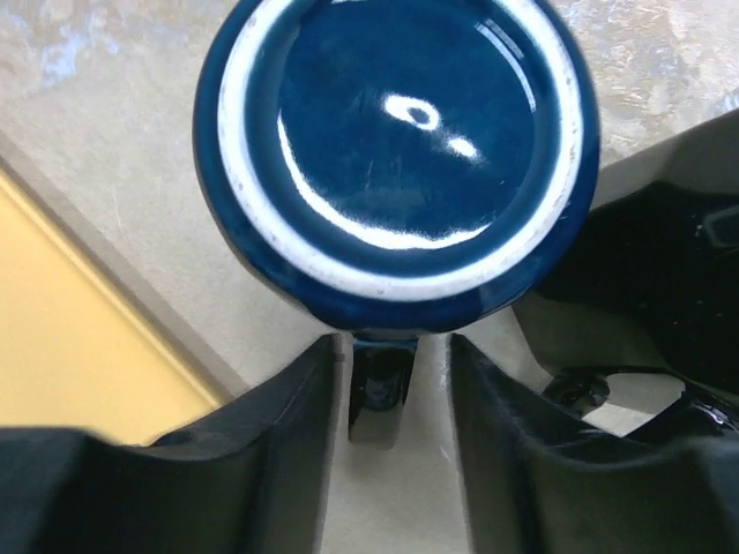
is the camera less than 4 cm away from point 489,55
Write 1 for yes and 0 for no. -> 0
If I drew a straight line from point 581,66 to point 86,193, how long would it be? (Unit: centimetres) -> about 16.3 cm
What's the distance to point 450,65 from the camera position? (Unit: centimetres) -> about 9.7 cm
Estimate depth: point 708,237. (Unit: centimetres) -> about 8.6 cm
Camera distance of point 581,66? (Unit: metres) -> about 0.096 m
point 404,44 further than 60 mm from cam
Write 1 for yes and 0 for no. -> 1
